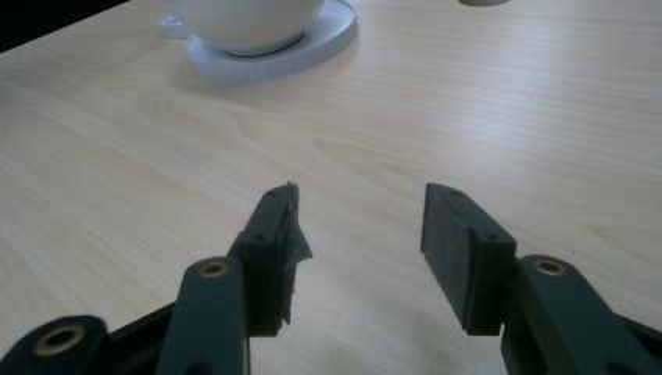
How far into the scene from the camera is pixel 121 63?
14.34 inches

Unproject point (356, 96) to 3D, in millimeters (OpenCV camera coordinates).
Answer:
(19, -65, 244)

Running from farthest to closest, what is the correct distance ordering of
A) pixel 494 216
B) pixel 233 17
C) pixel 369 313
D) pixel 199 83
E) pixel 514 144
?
pixel 199 83, pixel 233 17, pixel 514 144, pixel 494 216, pixel 369 313

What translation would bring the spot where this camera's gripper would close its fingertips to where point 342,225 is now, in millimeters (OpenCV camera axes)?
(-3, 12, 54)

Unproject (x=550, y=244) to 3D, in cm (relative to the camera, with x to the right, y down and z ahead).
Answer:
(9.3, 2.4, 14.2)

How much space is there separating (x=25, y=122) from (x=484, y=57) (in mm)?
393

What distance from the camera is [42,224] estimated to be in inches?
7.97

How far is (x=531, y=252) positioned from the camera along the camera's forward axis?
14.1cm

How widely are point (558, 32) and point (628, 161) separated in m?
0.148

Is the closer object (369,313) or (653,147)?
(369,313)

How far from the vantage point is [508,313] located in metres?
0.072

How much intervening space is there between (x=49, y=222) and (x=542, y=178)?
0.910ft

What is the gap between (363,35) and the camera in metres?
0.315

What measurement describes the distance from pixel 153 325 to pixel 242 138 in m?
0.180

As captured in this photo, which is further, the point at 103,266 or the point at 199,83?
the point at 199,83

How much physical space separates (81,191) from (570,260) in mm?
273

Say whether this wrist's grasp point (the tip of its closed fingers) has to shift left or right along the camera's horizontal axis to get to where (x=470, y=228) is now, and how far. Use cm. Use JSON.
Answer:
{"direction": "right", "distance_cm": 2.2}

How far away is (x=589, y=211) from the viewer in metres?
0.150

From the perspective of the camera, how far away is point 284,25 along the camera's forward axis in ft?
0.852

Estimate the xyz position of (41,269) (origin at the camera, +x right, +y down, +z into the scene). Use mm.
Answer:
(-153, 44, 178)

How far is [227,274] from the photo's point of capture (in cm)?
6.6

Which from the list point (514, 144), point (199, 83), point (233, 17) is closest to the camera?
point (514, 144)

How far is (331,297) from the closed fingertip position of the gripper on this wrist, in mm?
50

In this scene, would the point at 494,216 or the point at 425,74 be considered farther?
the point at 425,74

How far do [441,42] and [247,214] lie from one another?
0.214m

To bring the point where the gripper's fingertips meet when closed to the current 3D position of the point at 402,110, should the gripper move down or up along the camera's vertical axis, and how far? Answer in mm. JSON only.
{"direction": "up", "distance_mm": 57}

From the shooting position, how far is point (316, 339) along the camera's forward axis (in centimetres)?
13.1
